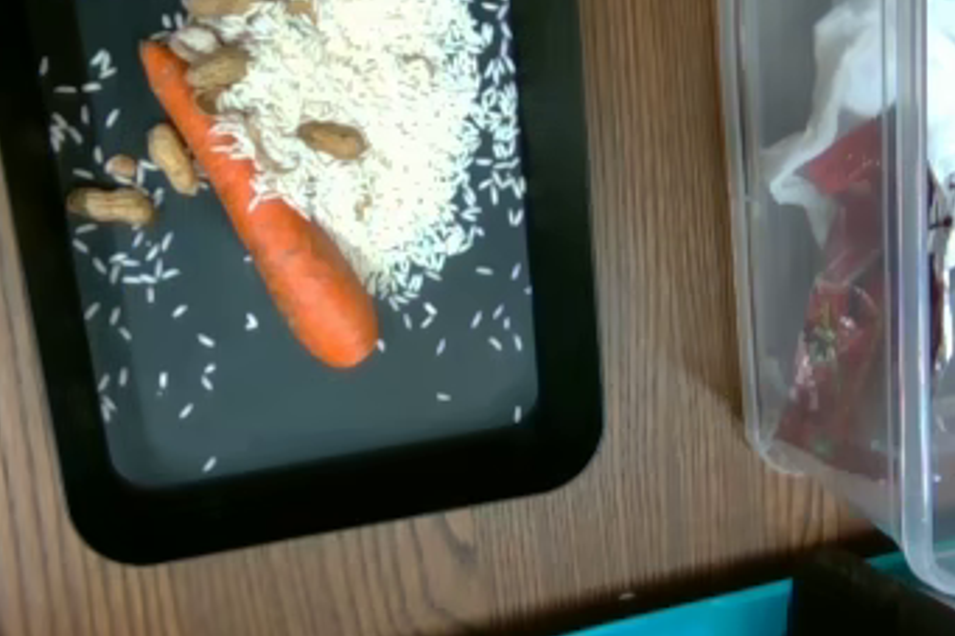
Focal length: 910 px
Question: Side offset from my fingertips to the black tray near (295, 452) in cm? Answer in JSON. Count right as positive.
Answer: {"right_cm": -2.4}

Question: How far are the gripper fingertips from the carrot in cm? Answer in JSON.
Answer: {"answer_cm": 21.8}

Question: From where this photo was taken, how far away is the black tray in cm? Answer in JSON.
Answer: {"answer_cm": 34.7}

